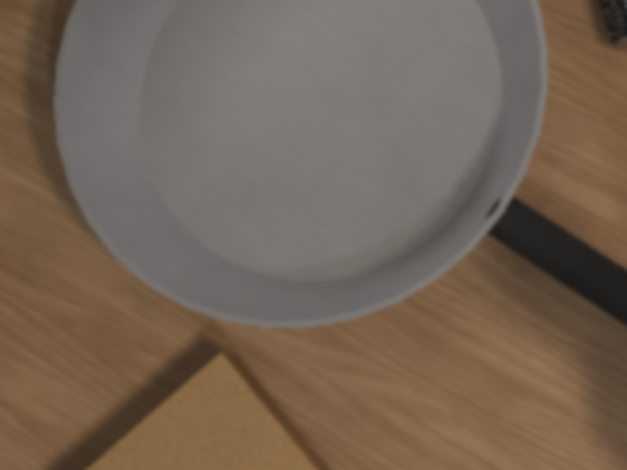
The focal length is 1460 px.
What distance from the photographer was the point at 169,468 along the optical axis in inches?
28.01

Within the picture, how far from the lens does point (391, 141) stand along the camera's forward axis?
2.409ft

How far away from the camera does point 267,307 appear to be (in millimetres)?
706

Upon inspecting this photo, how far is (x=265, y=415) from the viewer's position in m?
0.704

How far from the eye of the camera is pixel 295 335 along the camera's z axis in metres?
0.735
